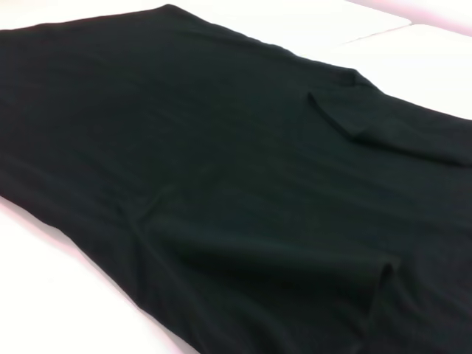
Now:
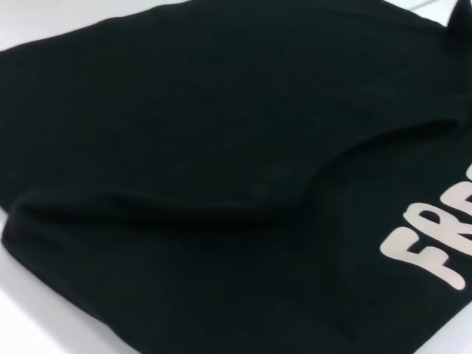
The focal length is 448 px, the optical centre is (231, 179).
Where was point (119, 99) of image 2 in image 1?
[82, 97]
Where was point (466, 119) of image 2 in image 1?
[345, 119]
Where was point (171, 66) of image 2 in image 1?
[125, 78]
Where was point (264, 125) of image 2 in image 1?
[196, 118]
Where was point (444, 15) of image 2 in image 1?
[343, 55]
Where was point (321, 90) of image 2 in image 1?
[241, 98]
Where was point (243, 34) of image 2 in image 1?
[184, 60]
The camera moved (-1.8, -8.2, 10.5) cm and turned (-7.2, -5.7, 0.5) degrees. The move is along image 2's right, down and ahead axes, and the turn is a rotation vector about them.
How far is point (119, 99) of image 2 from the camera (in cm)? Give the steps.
Same point in image 1: (82, 97)
Lens distortion: small
With the camera's turn undone = (82, 97) rotated by (7.2, 5.7, -0.5) degrees = (125, 41)
Disparity in y = 41 - 99 = -58 px
Pixels from centre = 41 - 179 = -138 px
Depth = (focal length * move down - pixels from centre * move ahead) / disparity = (448 * (-8.2) - (-138) * 10.5) / (-58) = (-3673.6 - (-1449)) / (-58) = -2224.6 / (-58) = 38.4 cm
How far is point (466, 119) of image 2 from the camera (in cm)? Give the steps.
Same point in image 1: (345, 119)
Lens distortion: small
With the camera's turn undone = (345, 119) rotated by (7.2, 5.7, -0.5) degrees = (397, 56)
Disparity in x = 397 - 466 = -69 px
Pixels from centre = 397 - 231 = 166 px
Depth = (focal length * move right - pixels from centre * move ahead) / disparity = (448 * (-1.8) - 166 * 10.5) / (-69) = (-806.4 - 1743) / (-69) = -2549.4 / (-69) = 36.9 cm
